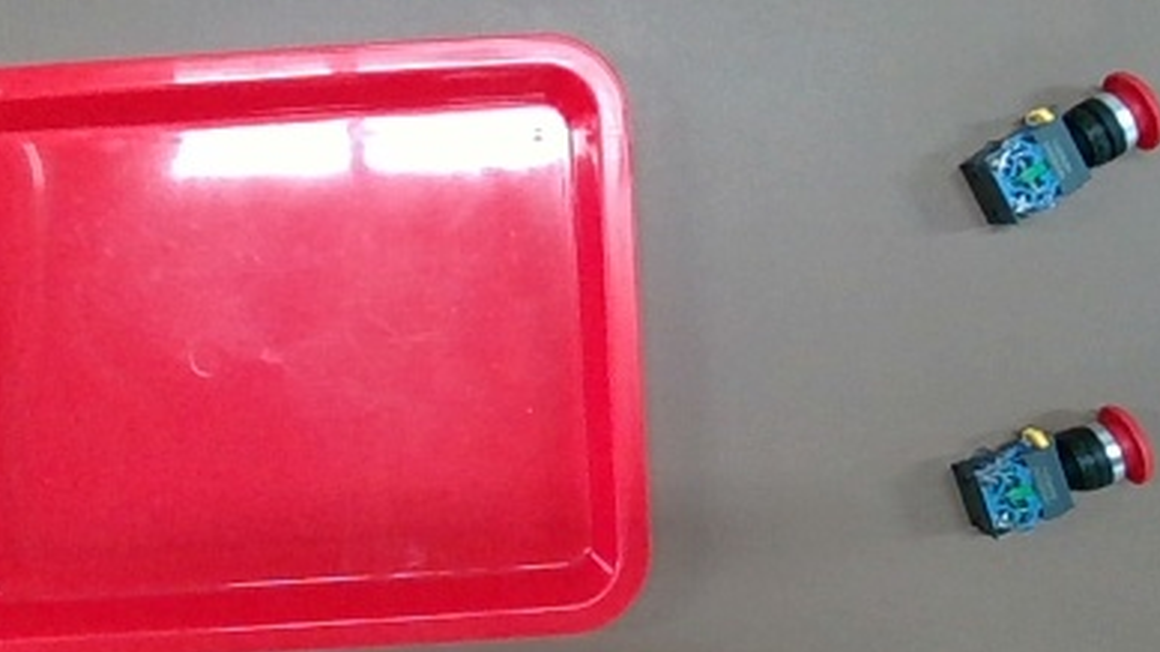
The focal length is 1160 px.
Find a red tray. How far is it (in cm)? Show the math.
Position in the image: (264, 336)
Edges: (240, 55), (274, 646)
Size in pixels = sqrt((274 - 240)**2 + (646 - 55)**2) = 592 px
Actual size ~ 26.0 cm
Depth = focal length * actual size / size in pixels = 1160 * 26.0 / 592 = 50.9 cm
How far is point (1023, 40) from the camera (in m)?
0.529
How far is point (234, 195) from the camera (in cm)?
53.1
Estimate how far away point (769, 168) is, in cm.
53.4
